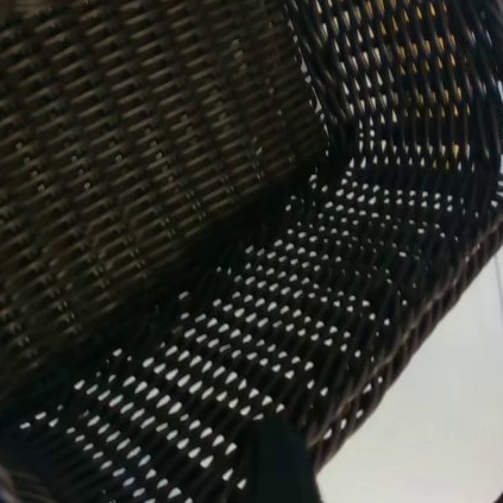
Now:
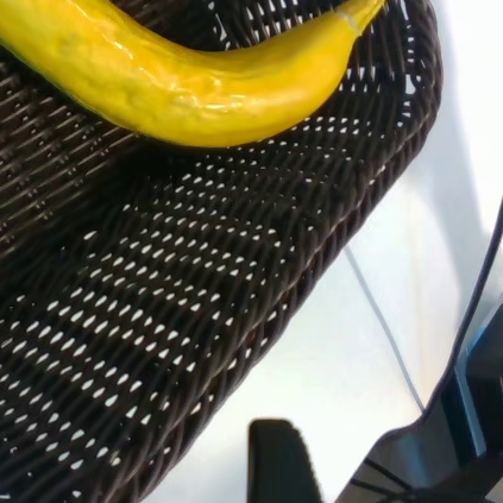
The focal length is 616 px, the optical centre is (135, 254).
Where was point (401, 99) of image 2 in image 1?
[495, 178]
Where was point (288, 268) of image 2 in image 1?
[384, 342]
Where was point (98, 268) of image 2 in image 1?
[192, 328]
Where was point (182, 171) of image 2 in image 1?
[274, 237]
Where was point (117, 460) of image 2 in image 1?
out of view
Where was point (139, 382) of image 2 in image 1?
[234, 445]
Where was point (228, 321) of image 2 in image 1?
[323, 391]
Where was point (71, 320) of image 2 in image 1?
[167, 378]
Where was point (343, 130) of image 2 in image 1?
[436, 205]
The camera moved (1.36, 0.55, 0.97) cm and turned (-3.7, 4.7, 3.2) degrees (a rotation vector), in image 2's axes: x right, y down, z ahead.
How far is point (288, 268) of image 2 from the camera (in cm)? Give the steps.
Match in image 1: (384, 342)
Lens distortion: small
With the camera's turn undone = (384, 342) rotated by (3.7, -4.7, -3.2) degrees = (329, 288)
Shift in x = 329 - 288 = 41 px
Pixels from centre = 329 - 135 = 194 px
Depth = (focal length * move right - pixels from centre * move ahead) / shift = (616 * 1.36 - 194 * 0.97) / 41 = (837.76 - 188.18) / 41 = 649.58 / 41 = 15.8 cm
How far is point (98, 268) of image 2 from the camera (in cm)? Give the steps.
Match in image 1: (192, 328)
Lens distortion: small
With the camera's turn undone = (192, 328) rotated by (3.7, -4.7, -3.2) degrees = (144, 286)
Shift in x = 144 - 98 = 46 px
Pixels from centre = 144 - 135 = 9 px
Depth = (focal length * move right - pixels from centre * move ahead) / shift = (616 * 1.36 - 9 * 0.97) / 46 = (837.76 - 8.73) / 46 = 829.03 / 46 = 18.0 cm
